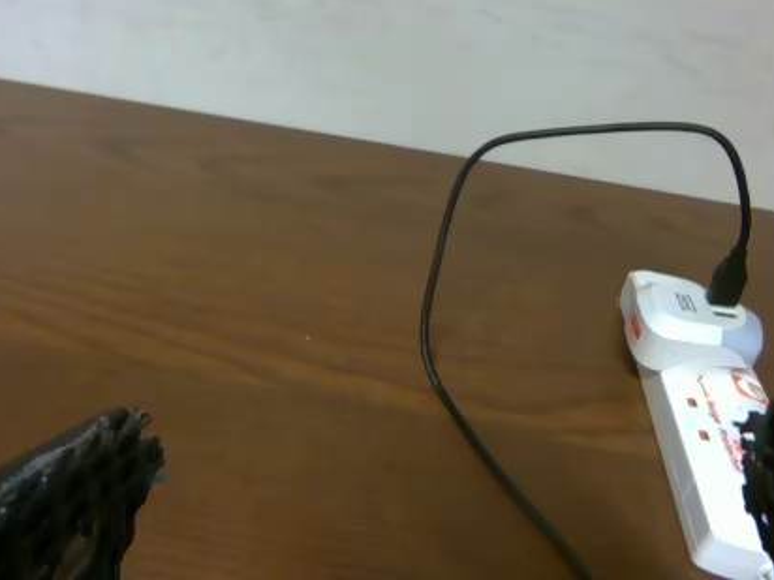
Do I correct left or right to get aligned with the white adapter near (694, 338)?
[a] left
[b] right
b
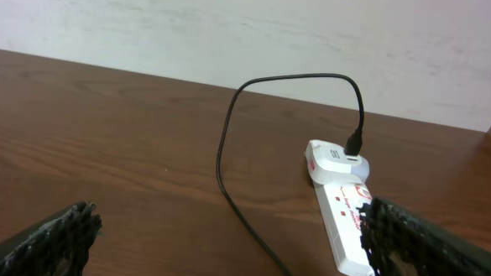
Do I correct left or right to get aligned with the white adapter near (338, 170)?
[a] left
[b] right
b
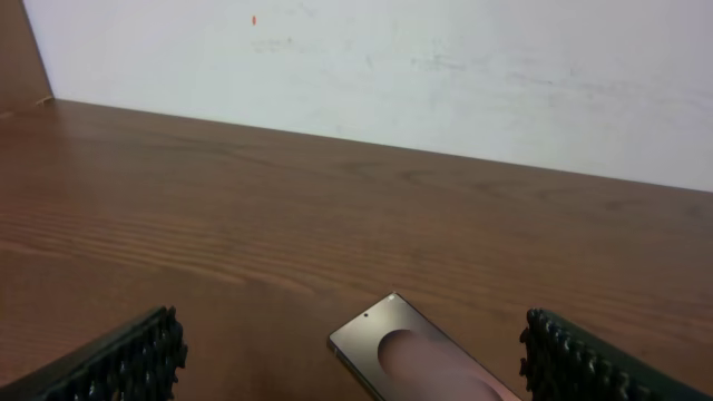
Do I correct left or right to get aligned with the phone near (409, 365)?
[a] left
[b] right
b
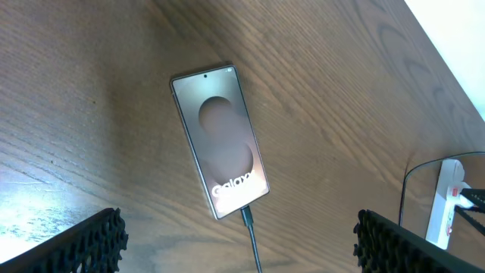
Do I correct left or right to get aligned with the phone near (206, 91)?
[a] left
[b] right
a
